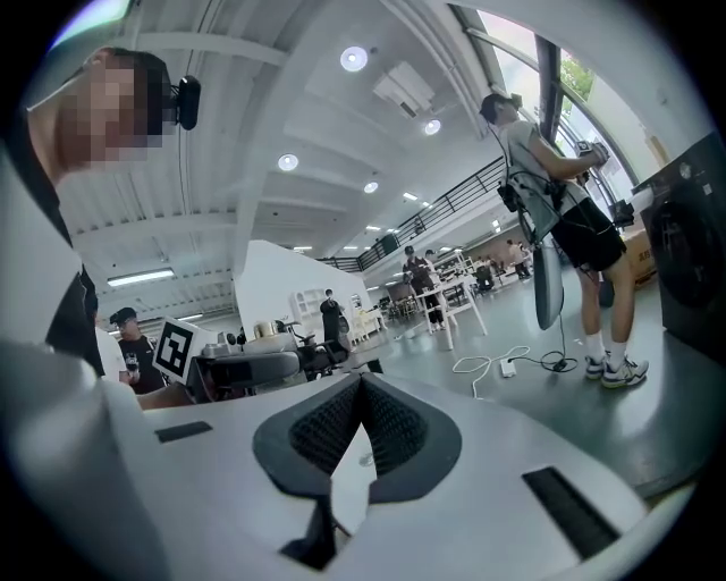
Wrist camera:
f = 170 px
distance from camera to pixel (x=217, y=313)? Around 455.2 centimeters.
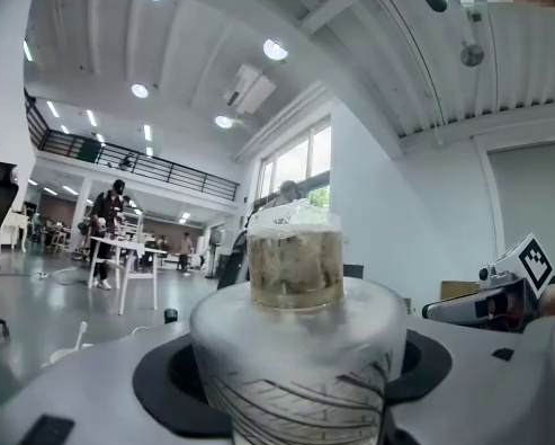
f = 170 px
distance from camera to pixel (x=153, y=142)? Around 551.3 centimeters.
